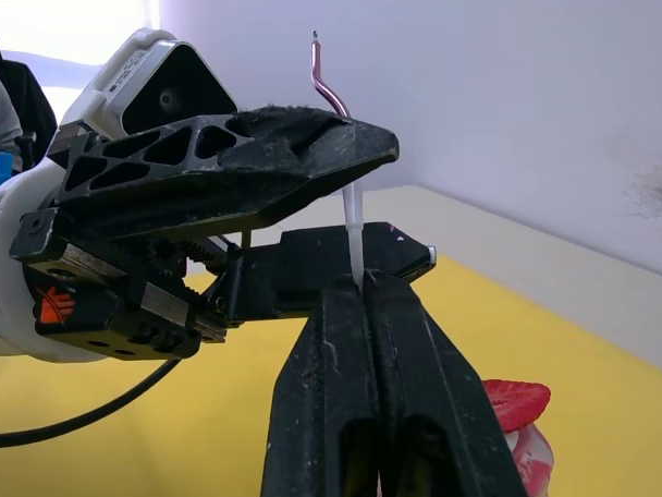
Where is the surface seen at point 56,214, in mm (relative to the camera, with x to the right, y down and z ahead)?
(-65, -8, 98)

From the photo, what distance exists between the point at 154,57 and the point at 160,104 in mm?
16

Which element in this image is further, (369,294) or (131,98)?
(131,98)

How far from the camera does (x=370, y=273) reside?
0.09m

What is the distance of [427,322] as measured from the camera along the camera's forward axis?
0.07 metres

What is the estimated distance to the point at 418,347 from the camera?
0.07 metres

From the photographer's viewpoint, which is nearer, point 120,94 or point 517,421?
point 120,94

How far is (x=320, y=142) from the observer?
0.09 meters

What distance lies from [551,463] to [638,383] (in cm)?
21.4

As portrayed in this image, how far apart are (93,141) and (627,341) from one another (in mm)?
492

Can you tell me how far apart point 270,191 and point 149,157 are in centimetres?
3.2

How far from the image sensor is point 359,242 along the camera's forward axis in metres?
0.10

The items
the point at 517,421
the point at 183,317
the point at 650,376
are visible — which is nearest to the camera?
the point at 183,317

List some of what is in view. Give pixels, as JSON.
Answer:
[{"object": "candle", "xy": [354, 207]}]

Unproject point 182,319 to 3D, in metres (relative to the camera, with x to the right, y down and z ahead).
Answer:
(-0.046, 0.022, 0.129)

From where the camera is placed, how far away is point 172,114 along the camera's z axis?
0.492ft

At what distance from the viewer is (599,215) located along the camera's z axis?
637mm

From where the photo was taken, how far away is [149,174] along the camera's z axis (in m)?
0.09
